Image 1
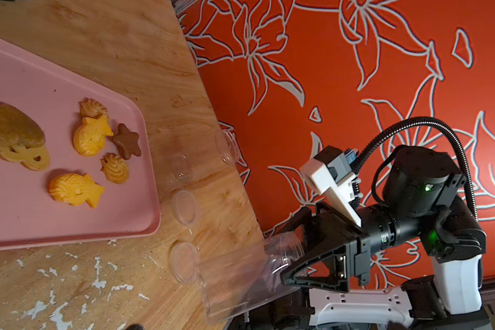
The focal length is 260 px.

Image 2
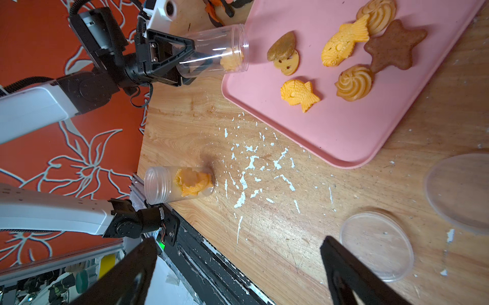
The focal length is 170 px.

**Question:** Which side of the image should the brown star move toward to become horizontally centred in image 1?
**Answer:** Right

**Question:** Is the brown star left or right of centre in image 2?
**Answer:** Right

